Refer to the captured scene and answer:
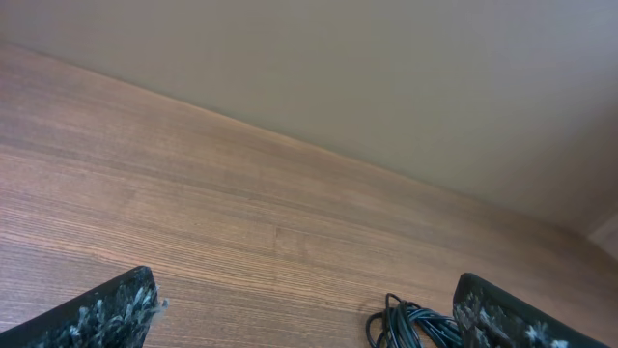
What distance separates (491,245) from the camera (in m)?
0.588

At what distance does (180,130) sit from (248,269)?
274 mm

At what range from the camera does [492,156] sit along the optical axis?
2.363 ft

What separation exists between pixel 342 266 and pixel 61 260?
0.273m

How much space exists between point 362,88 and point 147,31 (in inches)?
15.32

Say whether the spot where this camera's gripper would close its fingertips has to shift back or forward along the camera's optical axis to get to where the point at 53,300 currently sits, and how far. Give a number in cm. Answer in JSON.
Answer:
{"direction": "forward", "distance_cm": 12.7}

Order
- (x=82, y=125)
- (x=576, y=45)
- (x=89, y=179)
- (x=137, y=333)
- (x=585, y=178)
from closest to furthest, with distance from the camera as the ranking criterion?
(x=137, y=333)
(x=89, y=179)
(x=82, y=125)
(x=576, y=45)
(x=585, y=178)

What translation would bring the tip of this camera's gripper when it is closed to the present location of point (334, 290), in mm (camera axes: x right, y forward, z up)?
(28, 243, -91)

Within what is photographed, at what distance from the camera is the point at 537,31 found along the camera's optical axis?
0.579 m

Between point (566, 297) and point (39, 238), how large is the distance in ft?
2.435

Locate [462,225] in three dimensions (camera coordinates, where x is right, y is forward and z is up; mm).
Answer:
(297, 609, -99)

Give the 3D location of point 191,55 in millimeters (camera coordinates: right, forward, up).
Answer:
(-205, 543, 208)

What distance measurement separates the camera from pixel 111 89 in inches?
19.89

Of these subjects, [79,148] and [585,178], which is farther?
[585,178]

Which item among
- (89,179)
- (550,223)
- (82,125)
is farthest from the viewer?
(550,223)

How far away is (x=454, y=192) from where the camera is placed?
749 mm

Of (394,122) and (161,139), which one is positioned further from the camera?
(394,122)

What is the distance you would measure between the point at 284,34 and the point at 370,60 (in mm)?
163

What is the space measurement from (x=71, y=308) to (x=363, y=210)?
46.3 cm

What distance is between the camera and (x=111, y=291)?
0.245 feet

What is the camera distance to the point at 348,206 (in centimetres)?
49.9

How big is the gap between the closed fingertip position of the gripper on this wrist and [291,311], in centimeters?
22.2

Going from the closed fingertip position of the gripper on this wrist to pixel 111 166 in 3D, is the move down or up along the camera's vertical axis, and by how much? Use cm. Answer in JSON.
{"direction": "up", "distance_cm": 4.3}

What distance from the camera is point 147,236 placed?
299 mm

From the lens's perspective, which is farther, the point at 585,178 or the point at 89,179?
the point at 585,178

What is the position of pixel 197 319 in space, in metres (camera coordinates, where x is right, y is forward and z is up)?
(-0.091, 0.254, -0.118)

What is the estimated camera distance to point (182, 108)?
546 mm
